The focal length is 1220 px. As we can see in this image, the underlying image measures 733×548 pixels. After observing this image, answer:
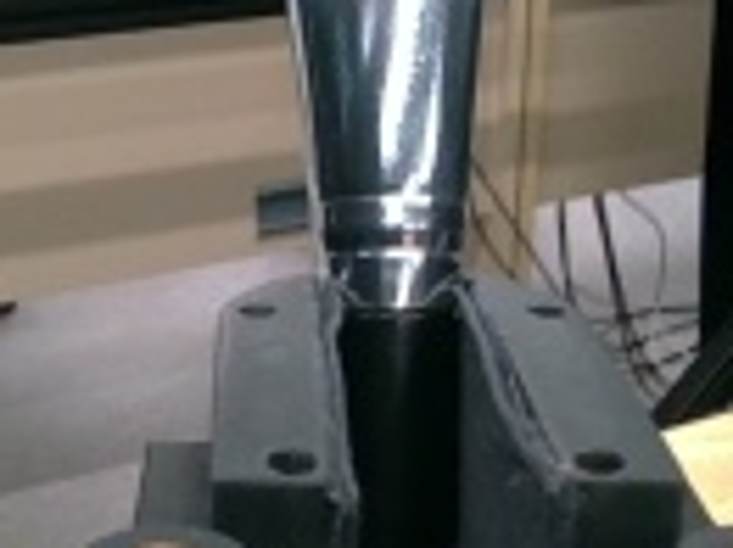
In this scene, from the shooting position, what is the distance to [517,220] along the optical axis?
1.663 meters

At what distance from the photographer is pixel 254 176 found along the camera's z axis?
4.764ft

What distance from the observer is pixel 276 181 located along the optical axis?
1.468 meters

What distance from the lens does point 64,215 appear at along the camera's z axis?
1361 mm

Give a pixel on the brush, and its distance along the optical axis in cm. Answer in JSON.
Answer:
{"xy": [383, 2], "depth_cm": 9.9}

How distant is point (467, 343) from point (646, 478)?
0.026 m

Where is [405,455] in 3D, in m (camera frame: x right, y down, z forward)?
(0.003, 0.015, 0.100)

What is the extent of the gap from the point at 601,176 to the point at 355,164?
64.85 inches

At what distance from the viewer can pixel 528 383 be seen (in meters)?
0.088

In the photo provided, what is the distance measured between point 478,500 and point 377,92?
3.3 centimetres

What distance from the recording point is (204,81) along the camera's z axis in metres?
1.371

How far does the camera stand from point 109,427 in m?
1.738

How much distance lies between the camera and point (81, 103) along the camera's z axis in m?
1.316

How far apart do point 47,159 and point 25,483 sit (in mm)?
499

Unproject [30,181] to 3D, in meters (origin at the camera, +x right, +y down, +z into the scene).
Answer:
(-0.375, -0.102, 1.325)
